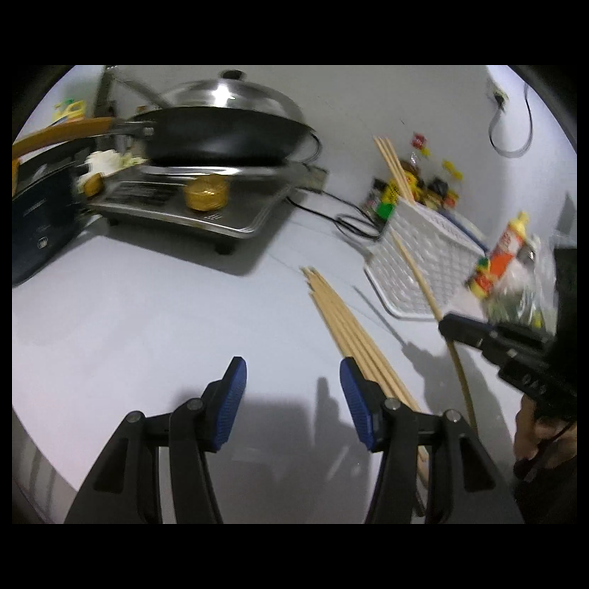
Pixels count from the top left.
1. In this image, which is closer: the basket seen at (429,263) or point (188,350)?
point (188,350)
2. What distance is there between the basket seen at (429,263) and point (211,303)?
about 0.214 m
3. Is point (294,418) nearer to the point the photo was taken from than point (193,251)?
yep
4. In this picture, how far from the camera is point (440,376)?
about 0.185 m
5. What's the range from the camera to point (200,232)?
about 0.187 m
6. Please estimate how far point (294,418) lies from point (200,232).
about 0.181 m
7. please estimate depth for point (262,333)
about 0.180 m
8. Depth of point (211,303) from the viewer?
about 0.190 m
